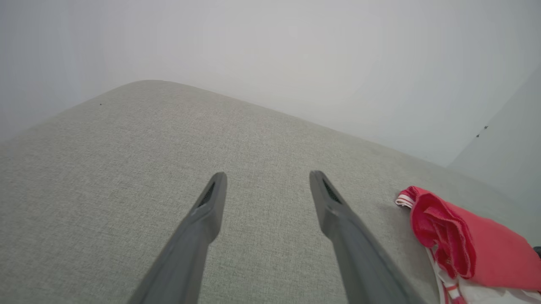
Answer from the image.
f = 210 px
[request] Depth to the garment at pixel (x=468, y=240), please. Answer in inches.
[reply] 7.7in
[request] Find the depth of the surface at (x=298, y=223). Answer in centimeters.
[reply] 23.7cm
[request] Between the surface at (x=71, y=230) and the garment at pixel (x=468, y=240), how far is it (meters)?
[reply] 0.373m
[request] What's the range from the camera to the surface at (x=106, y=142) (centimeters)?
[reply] 26.0cm
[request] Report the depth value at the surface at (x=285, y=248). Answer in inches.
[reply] 8.3in
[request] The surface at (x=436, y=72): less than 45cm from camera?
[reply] nope
